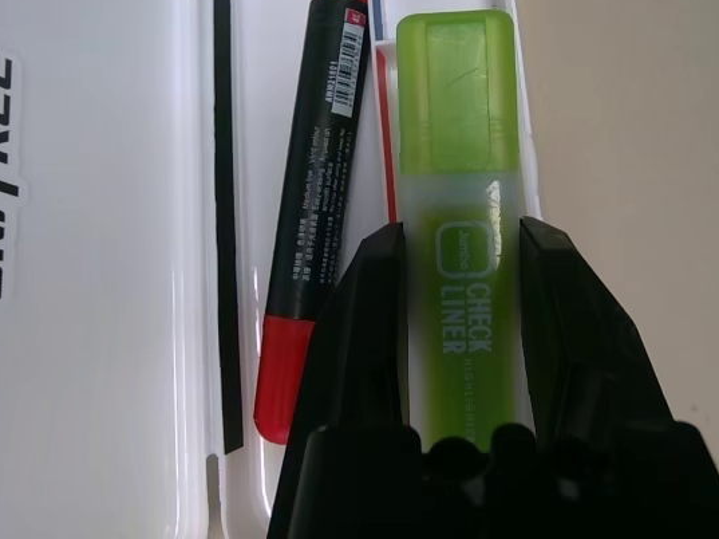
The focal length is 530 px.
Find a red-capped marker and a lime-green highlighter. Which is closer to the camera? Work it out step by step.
Red-capped marker: pixel (309, 204), depth ≈ 13.9 cm
Lime-green highlighter: pixel (457, 122), depth ≈ 10.7 cm
Compare the depths: 10.7 < 13.9
Closer: lime-green highlighter
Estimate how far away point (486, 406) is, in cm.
10.6
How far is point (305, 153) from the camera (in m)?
0.14
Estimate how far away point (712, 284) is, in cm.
13.9
